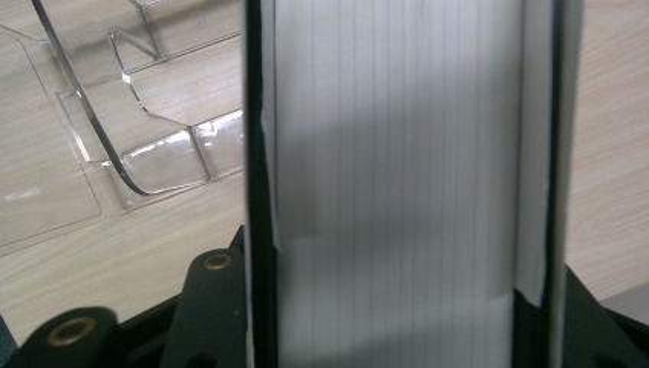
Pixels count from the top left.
The stand seen at (115, 131) is how far from the camera? -> 25.7 cm.
I need the actual distance from the spot at pixel (481, 287) to the stand seen at (115, 131), not the on-screen one. -> 28.0 cm.
how far the spot at pixel (455, 233) from the spot at pixel (37, 290) -> 33.3 cm.
Between the spot at pixel (141, 57) and the spot at pixel (14, 244), how far is it? -> 17.7 cm.
What's the spatial distance between the spot at pixel (282, 284) and the spot at pixel (239, 315)? -> 1.0 cm.
